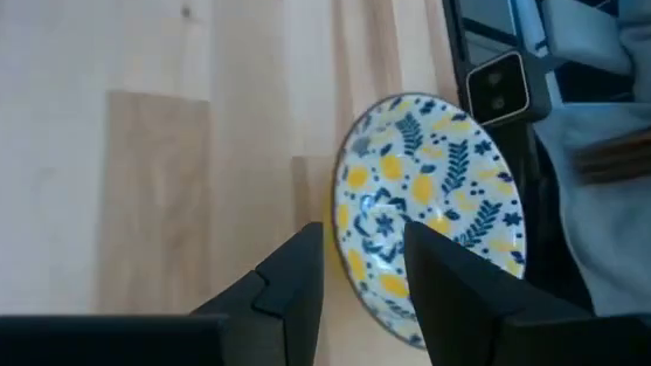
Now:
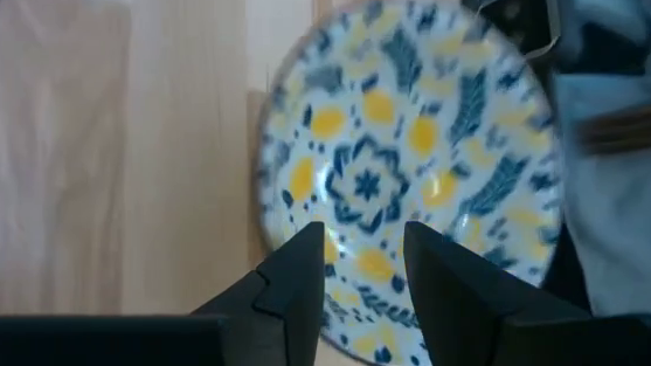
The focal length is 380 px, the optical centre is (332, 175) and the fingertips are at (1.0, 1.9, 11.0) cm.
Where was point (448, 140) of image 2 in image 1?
[441, 191]
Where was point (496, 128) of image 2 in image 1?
[476, 181]
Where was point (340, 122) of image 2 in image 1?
[365, 177]
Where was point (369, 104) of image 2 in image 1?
[385, 165]
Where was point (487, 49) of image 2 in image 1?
[468, 124]
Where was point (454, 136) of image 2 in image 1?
[445, 188]
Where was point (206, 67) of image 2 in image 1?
[263, 141]
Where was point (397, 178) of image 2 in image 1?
[406, 220]
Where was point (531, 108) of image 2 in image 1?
[501, 164]
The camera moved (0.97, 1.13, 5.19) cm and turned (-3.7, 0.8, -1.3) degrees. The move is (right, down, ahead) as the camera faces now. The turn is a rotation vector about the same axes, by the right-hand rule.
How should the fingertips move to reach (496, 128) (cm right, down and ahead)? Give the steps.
Match in image 1: (476, 181)
Lens distortion: small
With the camera's turn undone = (476, 181) rotated by (3.7, -0.8, 1.3) degrees = (470, 160)
Disparity in y = 160 - 128 = 32 px
Pixels from centre = 160 - 175 = -15 px
Depth = (focal length * move down - pixels from centre * move ahead) / disparity = (380 * 1.13 - (-15) * 5.19) / 32 = (429.4 - (-77.85)) / 32 = 507.25 / 32 = 15.9 cm
Right of the camera = (x - centre x) * depth / focal length = (496 - 332) * 15.9 / 380 = 6.9 cm
Down from the camera = (y - centre y) * depth / focal length = (128 - 175) * 15.9 / 380 = -2.0 cm
From the fingertips = (right, down, depth) - fingertips = (6.9, -2.0, 15.9) - (1.0, 1.9, 11.0) = (5.9, -3.9, 4.9) cm
Would closing now pinch that exact spot? no
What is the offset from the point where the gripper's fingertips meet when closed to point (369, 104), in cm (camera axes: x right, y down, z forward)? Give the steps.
Match in image 1: (385, 165)
Lens distortion: small
With the camera's turn undone = (385, 165) rotated by (3.7, -0.8, 1.3) degrees = (380, 142)
Disparity in y = 142 - 104 = 38 px
Pixels from centre = 142 - 175 = -33 px
Depth = (focal length * move down - pixels from centre * move ahead) / disparity = (380 * 1.13 - (-33) * 5.19) / 38 = (429.4 - (-171.27)) / 38 = 600.67 / 38 = 15.8 cm
Right of the camera = (x - centre x) * depth / focal length = (369 - 332) * 15.8 / 380 = 1.5 cm
Down from the camera = (y - centre y) * depth / focal length = (104 - 175) * 15.8 / 380 = -3.0 cm
From the fingertips = (right, down, depth) - fingertips = (1.5, -3.0, 15.8) - (1.0, 1.9, 11.0) = (0.5, -4.9, 4.8) cm
Would closing now pinch that exact spot? no
